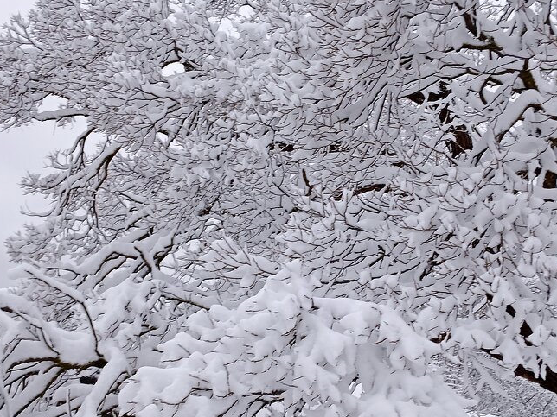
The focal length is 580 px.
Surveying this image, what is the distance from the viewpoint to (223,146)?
19.7 ft

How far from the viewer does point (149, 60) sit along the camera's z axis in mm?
6880

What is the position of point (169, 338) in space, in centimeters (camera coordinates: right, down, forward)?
(-96, 114, 510)

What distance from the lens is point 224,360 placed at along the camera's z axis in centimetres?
284

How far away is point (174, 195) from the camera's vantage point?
633 centimetres

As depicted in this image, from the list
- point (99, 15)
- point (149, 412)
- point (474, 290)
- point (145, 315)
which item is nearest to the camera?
point (149, 412)

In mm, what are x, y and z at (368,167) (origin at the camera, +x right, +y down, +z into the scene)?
(762, -350, 4933)

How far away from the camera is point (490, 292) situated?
3.62 m

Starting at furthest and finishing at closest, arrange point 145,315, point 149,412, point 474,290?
point 145,315 > point 474,290 > point 149,412

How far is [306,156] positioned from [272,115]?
19.9 inches

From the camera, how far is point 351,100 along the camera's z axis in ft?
15.8

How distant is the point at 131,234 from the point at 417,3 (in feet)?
14.6

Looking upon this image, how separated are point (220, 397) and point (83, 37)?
6.04 metres

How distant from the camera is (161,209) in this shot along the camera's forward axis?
6571mm

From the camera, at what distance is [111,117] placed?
258 inches

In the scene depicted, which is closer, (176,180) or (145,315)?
(145,315)

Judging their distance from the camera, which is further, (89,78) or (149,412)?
(89,78)

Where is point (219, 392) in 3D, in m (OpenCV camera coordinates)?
(-0.28, 0.88, 2.74)

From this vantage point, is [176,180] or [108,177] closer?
[176,180]

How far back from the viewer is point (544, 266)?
345 cm

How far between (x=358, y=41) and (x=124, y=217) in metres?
5.34

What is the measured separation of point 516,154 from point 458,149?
92.4 inches

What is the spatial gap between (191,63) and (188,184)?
174 cm
